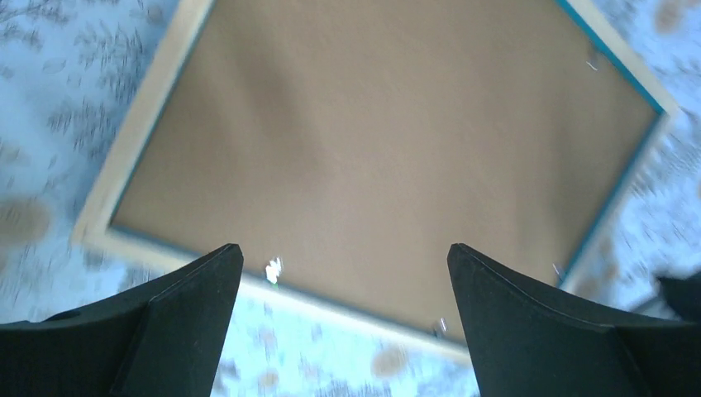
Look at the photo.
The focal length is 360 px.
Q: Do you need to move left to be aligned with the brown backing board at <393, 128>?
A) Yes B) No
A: B
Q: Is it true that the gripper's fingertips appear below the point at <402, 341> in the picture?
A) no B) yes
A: A
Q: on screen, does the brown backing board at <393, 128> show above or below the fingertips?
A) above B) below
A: A
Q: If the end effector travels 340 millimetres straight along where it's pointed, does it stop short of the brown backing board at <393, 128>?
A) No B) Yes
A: A
